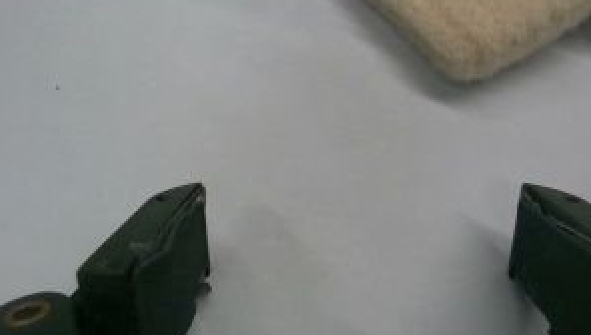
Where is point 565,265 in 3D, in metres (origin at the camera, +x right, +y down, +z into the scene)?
(0.046, 0.017, 0.070)

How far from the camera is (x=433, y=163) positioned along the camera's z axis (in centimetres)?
11.9

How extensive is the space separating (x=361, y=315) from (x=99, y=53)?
117 mm

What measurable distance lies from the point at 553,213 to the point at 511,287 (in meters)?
0.03

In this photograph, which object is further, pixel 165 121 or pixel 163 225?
pixel 165 121

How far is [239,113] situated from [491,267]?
3.21 inches

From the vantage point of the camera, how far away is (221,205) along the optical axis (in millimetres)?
116

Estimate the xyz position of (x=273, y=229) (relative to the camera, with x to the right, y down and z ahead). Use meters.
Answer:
(-0.005, 0.016, 0.112)

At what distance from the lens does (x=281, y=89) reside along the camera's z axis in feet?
0.45

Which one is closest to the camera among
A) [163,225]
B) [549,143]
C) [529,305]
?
[163,225]

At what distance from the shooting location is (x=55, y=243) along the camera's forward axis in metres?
0.11

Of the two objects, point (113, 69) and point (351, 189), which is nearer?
point (351, 189)

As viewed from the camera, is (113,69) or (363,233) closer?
(363,233)

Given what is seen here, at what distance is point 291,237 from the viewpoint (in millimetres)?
110

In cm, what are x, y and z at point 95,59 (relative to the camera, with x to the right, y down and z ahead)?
(-6.5, -3.5, 14.6)

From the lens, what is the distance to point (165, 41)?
14.9 centimetres

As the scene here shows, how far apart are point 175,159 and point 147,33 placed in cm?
5.3

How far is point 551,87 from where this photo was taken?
0.430 ft

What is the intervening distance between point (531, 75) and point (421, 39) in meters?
0.04

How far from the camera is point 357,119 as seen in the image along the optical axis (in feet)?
0.42

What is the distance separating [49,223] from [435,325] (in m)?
0.10

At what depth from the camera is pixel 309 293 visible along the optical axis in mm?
102

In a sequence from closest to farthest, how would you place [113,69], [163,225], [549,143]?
[163,225] < [549,143] < [113,69]
